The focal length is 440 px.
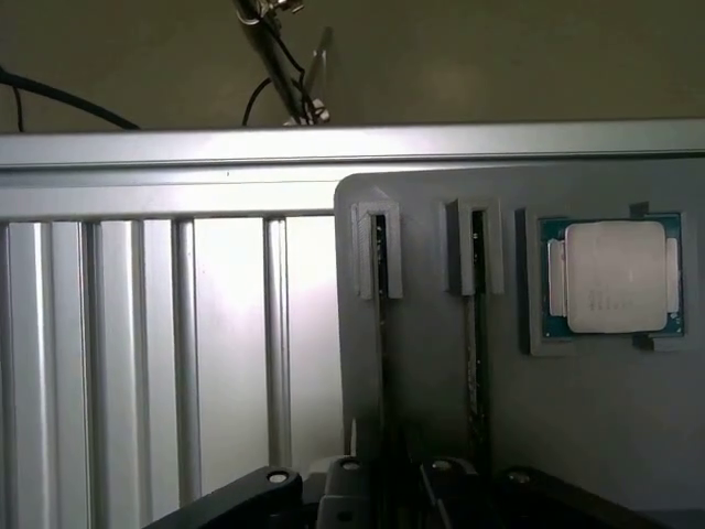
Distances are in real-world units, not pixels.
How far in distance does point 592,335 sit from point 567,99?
104.0cm

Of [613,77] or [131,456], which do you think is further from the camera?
[613,77]

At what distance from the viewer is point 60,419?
0.183 m

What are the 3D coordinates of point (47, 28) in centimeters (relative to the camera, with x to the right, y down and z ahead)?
(-73.1, -58.1, 103.3)

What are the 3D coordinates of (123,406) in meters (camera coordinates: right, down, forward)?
(-0.097, 0.058, 0.183)

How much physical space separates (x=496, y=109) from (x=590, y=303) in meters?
0.982

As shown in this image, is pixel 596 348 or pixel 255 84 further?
pixel 255 84

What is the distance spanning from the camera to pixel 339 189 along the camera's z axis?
0.177 meters

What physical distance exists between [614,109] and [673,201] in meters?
1.045

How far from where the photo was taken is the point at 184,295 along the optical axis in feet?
0.604

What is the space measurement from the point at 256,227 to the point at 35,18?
1260mm

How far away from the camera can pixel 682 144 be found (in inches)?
7.01

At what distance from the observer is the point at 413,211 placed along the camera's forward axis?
6.85 inches

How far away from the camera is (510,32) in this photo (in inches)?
40.23

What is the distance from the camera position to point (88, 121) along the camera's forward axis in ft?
3.385

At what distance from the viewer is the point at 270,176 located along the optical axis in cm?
18.4

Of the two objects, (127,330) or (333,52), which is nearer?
(127,330)

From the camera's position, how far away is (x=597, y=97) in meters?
1.022

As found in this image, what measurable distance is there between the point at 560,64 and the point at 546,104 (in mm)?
100

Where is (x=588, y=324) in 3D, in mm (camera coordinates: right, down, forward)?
(89, 21, 162)

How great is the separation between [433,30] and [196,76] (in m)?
0.574
